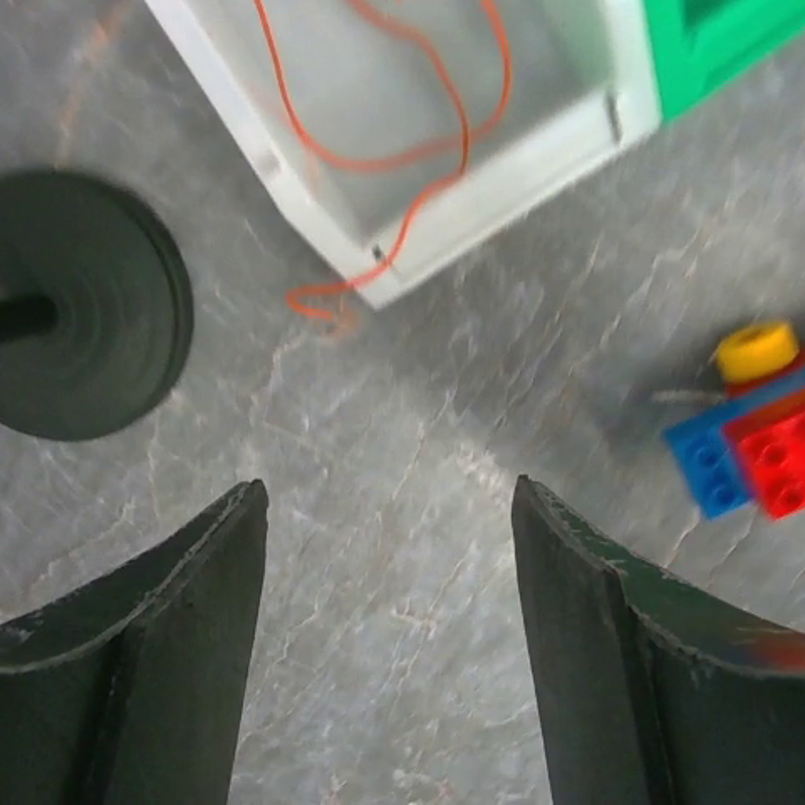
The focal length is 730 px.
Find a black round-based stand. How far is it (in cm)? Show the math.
Location: (49, 235)
Edge pixels: (18, 173), (102, 435)
Span in the image = sqrt((102 - 18)**2 + (435 - 173)**2) = 275 px
Physical span ~ 11.1 cm
Distance = focal length * physical span / span in the image = 730 * 11.1 / 275 = 29.5 cm
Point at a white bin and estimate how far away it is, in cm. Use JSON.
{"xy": [369, 96], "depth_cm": 28.2}
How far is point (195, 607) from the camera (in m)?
0.094
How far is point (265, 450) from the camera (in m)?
0.321
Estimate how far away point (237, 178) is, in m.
0.295
